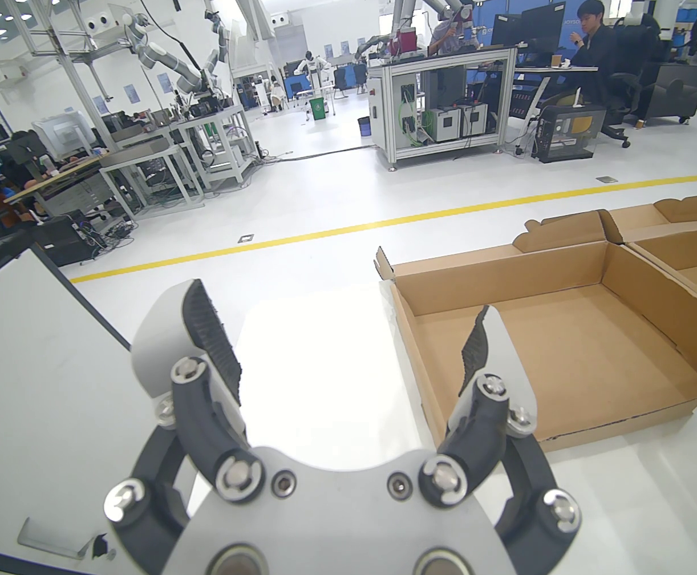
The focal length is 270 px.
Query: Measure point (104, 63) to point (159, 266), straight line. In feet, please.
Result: roughly 18.7 ft
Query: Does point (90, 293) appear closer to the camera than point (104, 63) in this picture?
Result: yes
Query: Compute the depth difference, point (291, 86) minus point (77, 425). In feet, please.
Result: roughly 20.5 ft
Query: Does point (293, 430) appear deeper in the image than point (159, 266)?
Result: no
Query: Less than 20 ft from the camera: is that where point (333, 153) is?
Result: yes
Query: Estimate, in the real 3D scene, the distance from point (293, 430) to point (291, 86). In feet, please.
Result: roughly 27.2 ft
